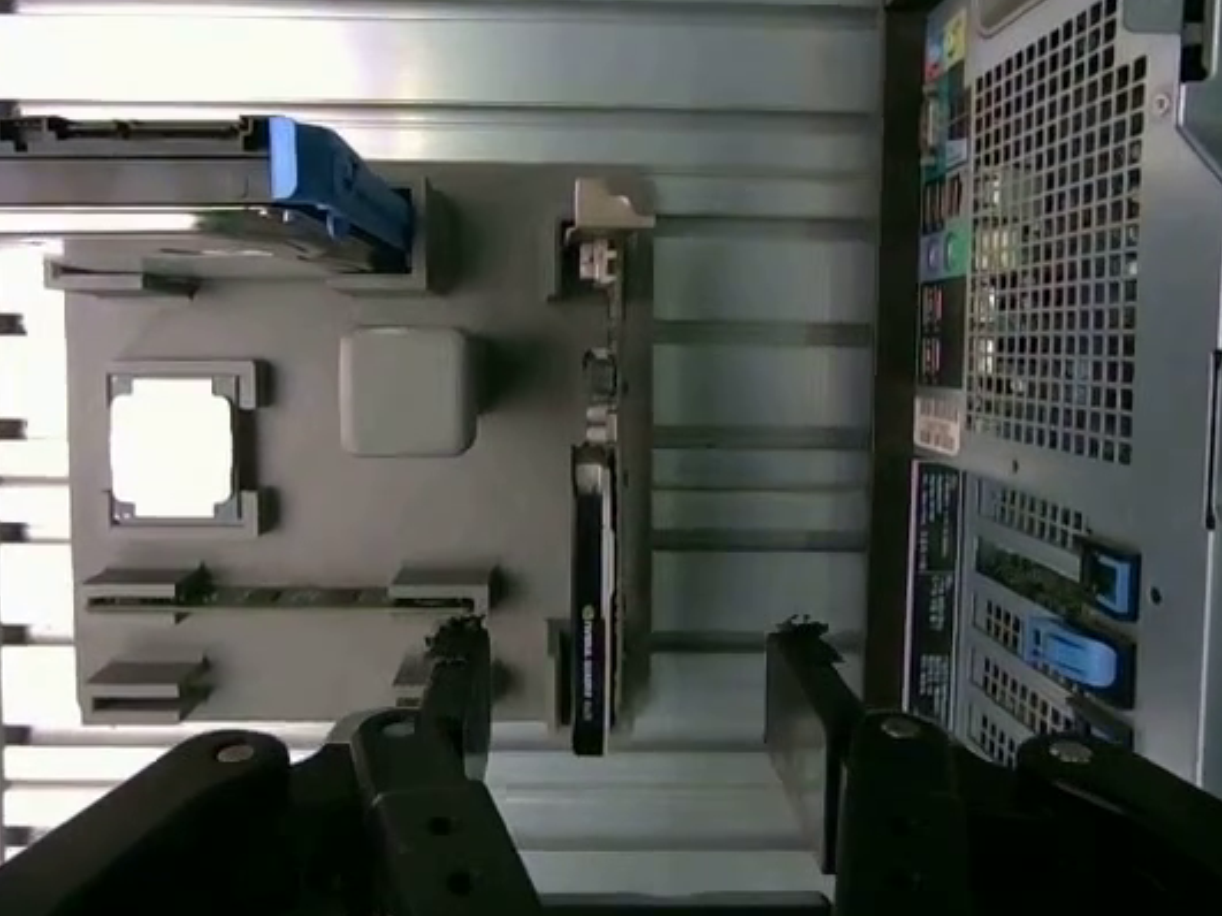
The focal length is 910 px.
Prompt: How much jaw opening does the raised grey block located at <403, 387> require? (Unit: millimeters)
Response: Roughly 30 millimeters.

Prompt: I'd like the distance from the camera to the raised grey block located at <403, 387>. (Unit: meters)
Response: Estimated at 0.197 meters.

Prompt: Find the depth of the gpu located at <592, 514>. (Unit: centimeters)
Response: I'd say 26.5 centimeters.

